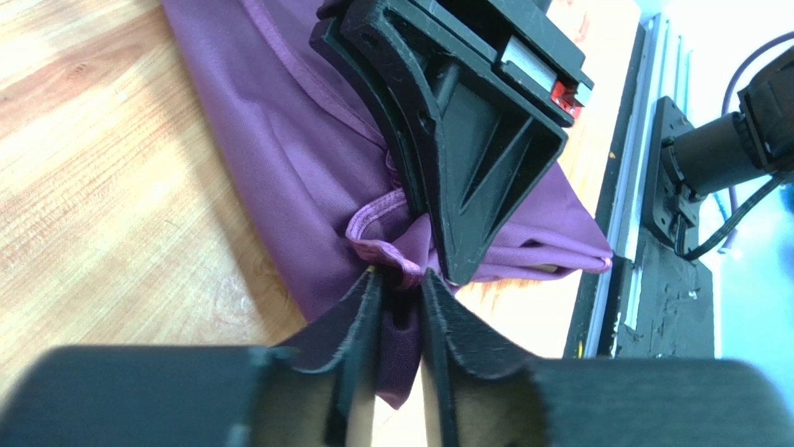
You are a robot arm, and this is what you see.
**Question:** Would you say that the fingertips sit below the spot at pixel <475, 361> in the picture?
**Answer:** no

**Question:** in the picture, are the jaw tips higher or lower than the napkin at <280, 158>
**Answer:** lower

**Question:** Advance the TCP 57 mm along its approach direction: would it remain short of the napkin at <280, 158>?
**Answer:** no

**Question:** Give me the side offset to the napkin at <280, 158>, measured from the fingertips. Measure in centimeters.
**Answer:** 4.9 left

